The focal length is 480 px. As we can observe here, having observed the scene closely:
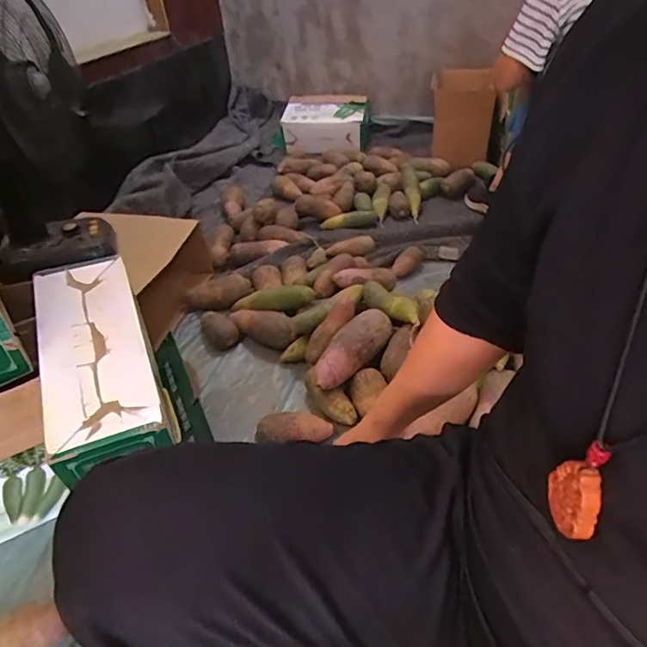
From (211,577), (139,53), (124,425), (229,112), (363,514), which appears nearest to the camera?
(211,577)

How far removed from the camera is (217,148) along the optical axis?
77.27 inches

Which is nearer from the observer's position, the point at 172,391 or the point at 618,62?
the point at 618,62

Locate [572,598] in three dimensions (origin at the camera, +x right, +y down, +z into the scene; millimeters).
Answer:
(131, 144, 251)

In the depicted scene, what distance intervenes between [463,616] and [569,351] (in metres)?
0.21

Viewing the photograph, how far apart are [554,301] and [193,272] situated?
120.3 cm

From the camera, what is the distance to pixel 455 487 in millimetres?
362

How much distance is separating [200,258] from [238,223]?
9.28 inches

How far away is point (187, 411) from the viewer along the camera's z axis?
2.863ft

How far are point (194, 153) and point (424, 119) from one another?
100.7 cm

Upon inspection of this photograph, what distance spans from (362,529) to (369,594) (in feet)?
0.13

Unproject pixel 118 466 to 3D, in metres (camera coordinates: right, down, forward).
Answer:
(-0.139, 0.097, 0.323)

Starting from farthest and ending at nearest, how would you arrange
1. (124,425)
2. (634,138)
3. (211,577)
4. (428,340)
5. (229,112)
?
(229,112) > (124,425) > (428,340) > (211,577) > (634,138)

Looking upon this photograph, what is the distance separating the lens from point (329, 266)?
3.772 feet

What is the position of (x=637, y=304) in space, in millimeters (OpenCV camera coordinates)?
(129, -8, 196)

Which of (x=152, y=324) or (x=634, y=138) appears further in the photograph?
(x=152, y=324)

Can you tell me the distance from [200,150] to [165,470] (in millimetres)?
1795

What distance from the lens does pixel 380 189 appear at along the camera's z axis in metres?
1.64

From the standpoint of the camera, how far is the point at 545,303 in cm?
26.2

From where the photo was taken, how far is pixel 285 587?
0.30 meters

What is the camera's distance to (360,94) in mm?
2080

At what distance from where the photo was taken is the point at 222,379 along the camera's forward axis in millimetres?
1033

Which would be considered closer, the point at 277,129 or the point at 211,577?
the point at 211,577
